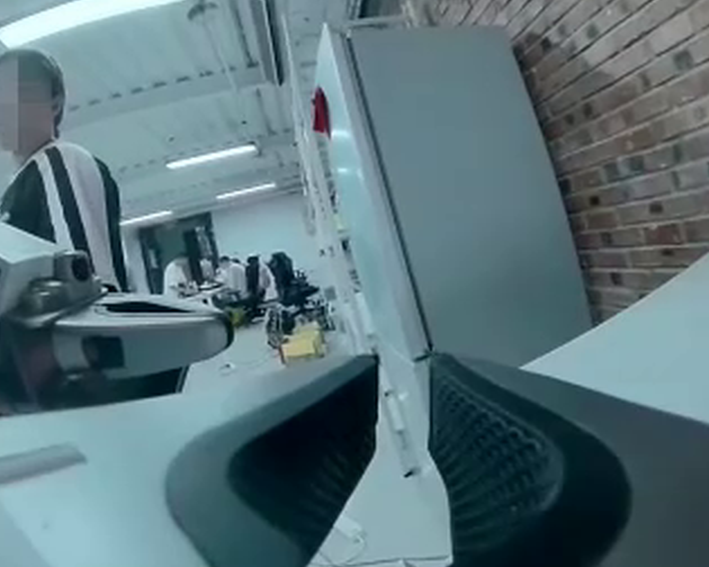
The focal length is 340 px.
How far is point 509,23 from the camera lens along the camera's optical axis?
78.8 cm

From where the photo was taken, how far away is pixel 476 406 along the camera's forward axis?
0.299 ft

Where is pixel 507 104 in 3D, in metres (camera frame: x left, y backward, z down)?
(-0.415, -0.772, -0.476)

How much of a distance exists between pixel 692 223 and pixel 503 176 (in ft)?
1.538

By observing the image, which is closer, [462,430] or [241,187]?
[462,430]

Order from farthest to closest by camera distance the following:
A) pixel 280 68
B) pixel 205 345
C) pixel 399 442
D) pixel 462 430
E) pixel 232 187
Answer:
pixel 232 187, pixel 280 68, pixel 399 442, pixel 205 345, pixel 462 430

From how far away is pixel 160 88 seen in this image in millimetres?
2715

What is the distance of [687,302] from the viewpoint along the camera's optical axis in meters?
0.393

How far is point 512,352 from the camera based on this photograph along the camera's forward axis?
83.0 cm

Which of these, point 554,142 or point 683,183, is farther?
point 554,142

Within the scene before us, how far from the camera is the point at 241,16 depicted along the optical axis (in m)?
2.076

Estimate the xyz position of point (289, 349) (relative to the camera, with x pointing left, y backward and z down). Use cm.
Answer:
(58.6, -314.7, 60.4)

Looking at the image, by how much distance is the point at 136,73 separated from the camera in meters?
2.415

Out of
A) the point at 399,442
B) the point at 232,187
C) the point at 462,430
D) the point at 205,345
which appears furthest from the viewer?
the point at 232,187

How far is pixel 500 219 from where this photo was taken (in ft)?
2.605

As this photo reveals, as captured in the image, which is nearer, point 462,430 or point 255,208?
point 462,430

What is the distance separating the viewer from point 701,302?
0.371 metres

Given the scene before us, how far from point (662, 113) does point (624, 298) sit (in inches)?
20.30

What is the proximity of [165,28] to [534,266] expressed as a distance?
2.942m

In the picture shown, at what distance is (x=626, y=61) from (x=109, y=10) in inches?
90.56

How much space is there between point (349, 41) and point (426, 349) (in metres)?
0.776

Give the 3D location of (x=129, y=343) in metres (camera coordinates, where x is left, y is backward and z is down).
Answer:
(0.121, -0.175, 0.036)

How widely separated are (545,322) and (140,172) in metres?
4.186
